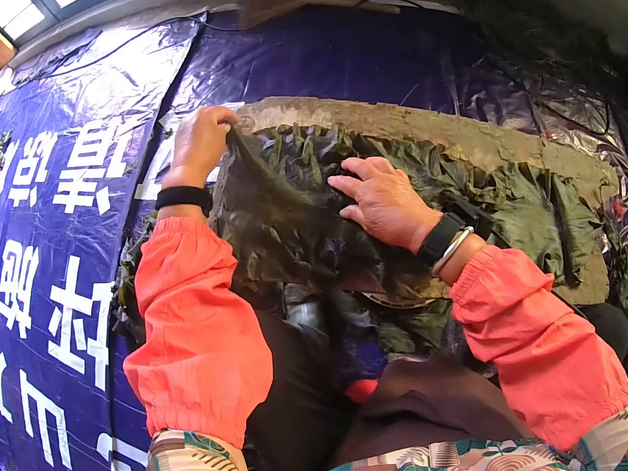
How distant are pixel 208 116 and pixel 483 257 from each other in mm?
357

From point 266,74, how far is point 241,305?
0.985 metres

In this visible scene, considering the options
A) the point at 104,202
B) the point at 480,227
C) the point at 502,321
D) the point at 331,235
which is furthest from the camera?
the point at 104,202

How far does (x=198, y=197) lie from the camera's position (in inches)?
12.93

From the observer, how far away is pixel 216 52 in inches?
41.84

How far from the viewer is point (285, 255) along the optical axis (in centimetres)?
40.1

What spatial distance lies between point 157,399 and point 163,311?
87mm

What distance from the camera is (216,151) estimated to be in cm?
36.0

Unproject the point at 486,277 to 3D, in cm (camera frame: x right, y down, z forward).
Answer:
(16.8, 4.1, 26.2)

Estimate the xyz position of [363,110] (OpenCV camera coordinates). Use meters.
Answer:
(0.080, -0.201, 0.456)

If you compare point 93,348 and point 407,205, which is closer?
point 407,205

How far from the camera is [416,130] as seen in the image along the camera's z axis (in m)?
0.440

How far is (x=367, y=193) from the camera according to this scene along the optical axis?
360mm

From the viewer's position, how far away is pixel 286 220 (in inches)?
16.33

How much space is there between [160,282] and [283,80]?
95.6cm

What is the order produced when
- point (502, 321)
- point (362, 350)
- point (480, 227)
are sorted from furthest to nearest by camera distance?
point (362, 350)
point (480, 227)
point (502, 321)

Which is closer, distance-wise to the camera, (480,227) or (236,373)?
(236,373)

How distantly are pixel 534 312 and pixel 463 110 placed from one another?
2.854ft

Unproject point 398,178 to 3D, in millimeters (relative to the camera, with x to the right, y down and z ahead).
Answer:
(106, -72, 368)

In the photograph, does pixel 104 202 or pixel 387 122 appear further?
pixel 104 202

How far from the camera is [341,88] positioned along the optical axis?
0.961m

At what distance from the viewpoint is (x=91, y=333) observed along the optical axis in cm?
81.4

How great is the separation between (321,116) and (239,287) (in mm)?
462
